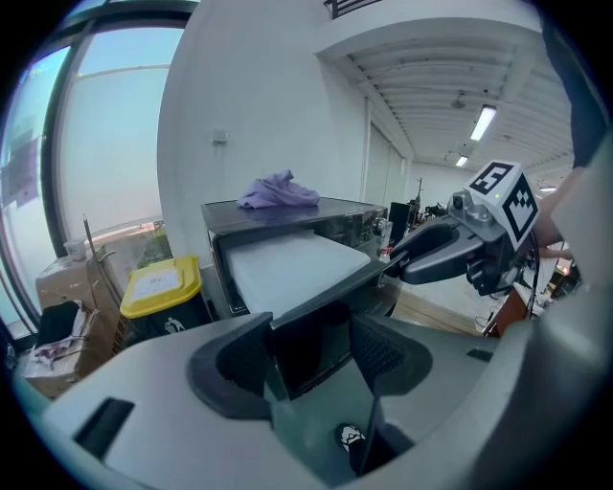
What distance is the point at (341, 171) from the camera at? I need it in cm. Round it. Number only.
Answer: 162
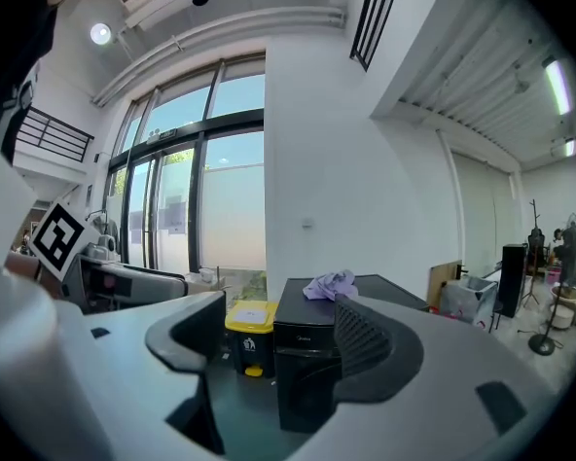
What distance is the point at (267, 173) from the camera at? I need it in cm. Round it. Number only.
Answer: 128
